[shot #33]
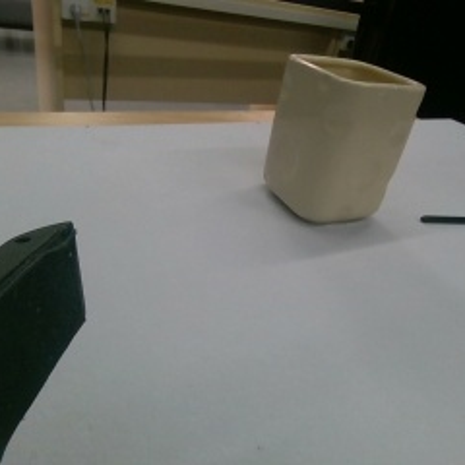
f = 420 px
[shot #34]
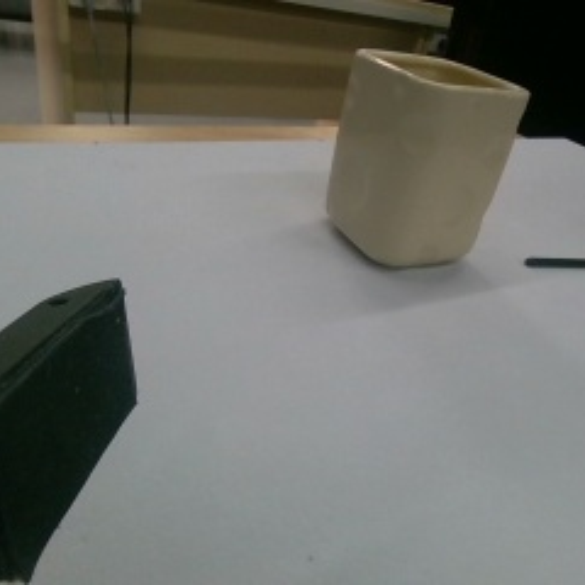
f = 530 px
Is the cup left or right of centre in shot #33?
Right
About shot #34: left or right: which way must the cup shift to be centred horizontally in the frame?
Left
